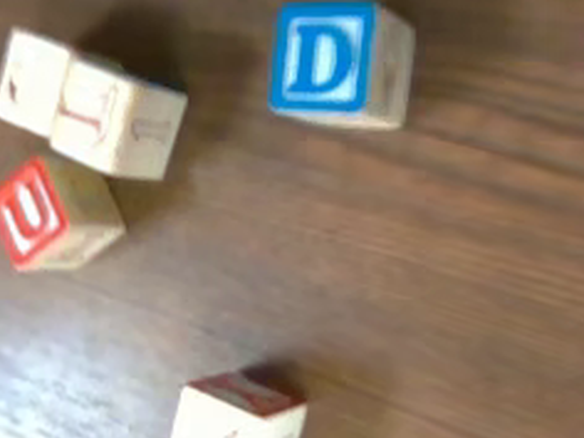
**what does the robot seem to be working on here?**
it looks like it's handling or sorting toy letter blocks scattered on a wooden surface.

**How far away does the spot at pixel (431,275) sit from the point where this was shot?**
approx. 240 mm

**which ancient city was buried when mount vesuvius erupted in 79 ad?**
pompeii was buried by the eruption, along with nearby herculaneum.

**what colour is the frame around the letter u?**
red

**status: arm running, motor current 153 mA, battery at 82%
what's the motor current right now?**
the motor current is 153 mA.

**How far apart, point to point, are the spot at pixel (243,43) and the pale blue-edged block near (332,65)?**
approx. 60 mm

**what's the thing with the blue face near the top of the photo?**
it's a wooden alphabet block with a letter d on it.

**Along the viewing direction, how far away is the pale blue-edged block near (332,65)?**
approx. 223 mm

